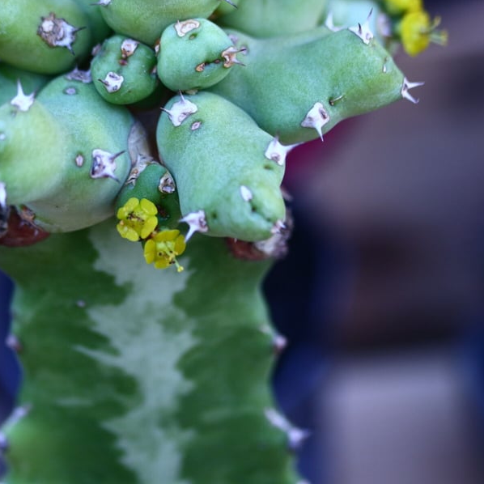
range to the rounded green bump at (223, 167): 141 mm
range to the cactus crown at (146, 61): 154 mm
